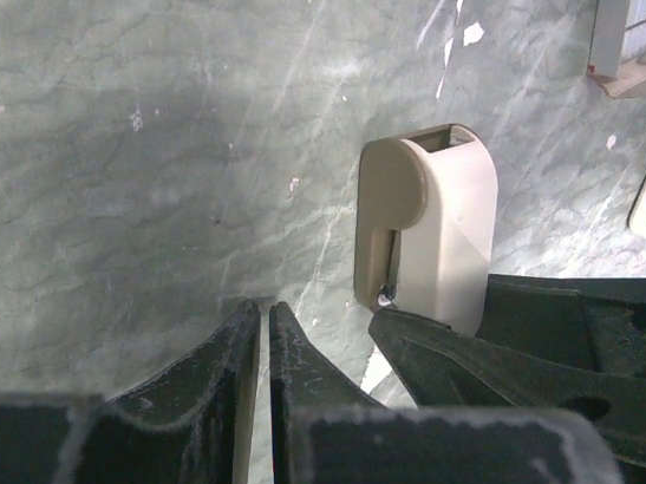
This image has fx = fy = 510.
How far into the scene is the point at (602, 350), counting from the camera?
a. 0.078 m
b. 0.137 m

b. 0.137 m

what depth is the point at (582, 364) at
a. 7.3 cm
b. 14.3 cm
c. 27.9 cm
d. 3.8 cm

b. 14.3 cm

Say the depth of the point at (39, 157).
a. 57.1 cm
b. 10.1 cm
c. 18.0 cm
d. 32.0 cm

b. 10.1 cm

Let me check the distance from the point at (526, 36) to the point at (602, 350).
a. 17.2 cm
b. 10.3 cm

b. 10.3 cm

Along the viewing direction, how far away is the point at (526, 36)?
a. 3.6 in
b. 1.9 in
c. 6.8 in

c. 6.8 in

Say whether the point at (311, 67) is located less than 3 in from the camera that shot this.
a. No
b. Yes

a. No

